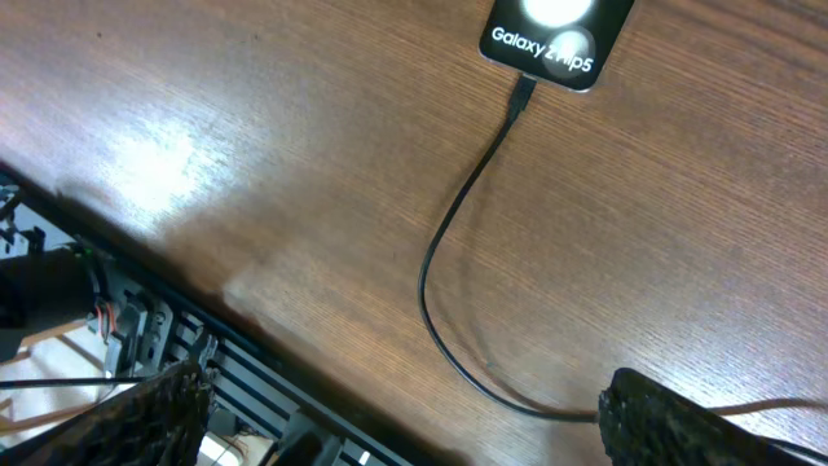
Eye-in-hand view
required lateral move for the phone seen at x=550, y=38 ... right
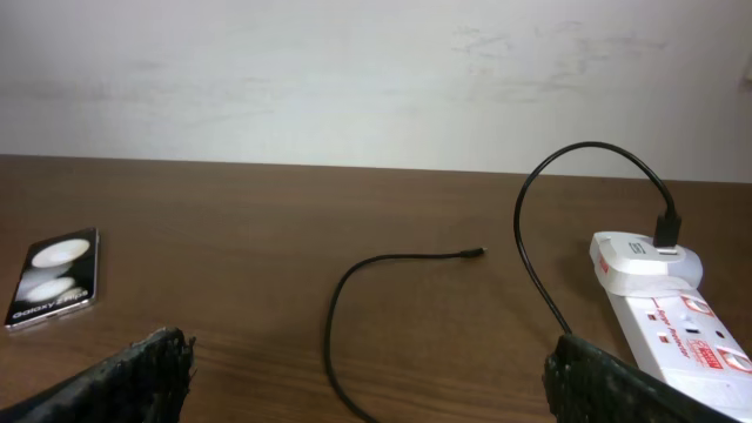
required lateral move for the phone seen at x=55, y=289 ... left
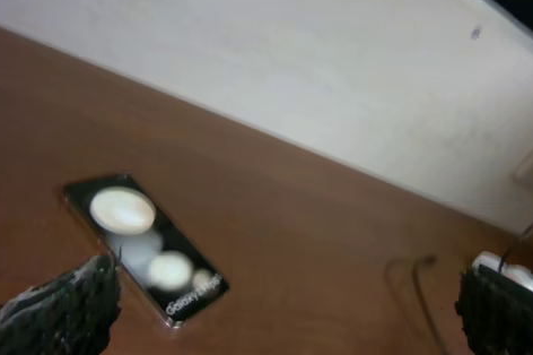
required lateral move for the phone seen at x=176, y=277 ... left
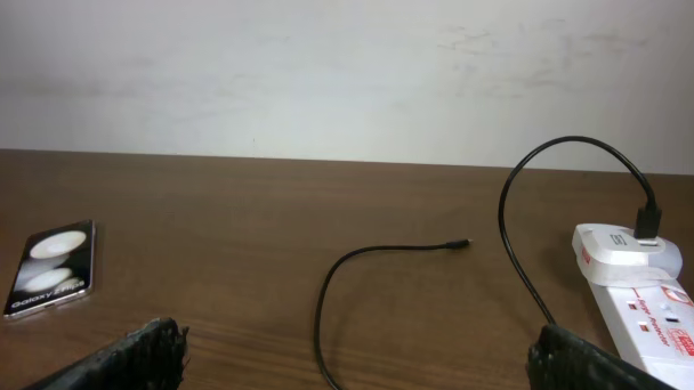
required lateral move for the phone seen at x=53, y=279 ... left
